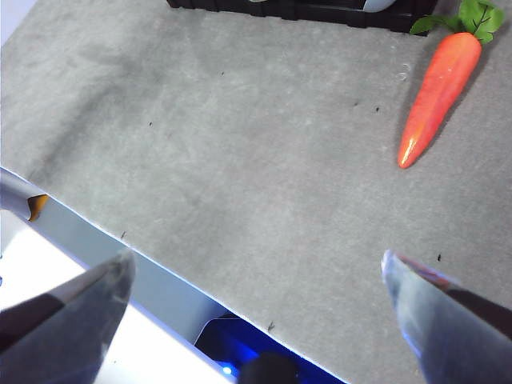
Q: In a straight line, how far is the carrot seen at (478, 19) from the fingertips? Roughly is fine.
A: Something like 36 cm.
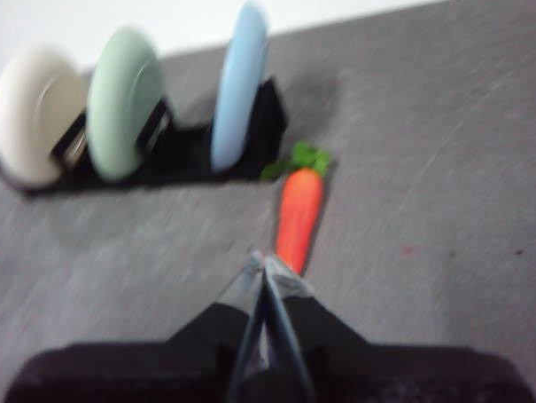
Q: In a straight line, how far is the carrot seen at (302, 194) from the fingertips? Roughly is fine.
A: Something like 28 cm.
